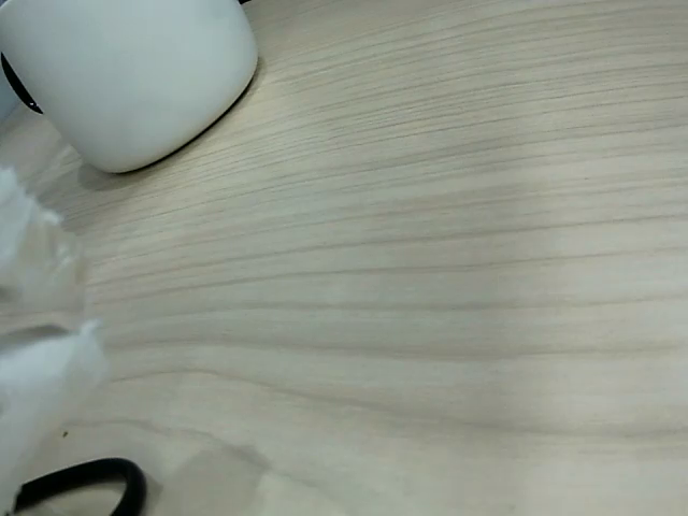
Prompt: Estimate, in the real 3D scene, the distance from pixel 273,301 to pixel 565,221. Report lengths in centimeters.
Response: 6.1 cm

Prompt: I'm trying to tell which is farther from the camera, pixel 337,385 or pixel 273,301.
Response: Pixel 273,301

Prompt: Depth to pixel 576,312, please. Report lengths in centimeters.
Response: 9.8 cm

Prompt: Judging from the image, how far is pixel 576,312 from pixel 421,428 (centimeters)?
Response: 3.1 cm

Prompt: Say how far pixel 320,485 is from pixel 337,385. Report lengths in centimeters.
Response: 1.9 cm

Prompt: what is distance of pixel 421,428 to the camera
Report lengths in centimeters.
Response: 9.5 cm

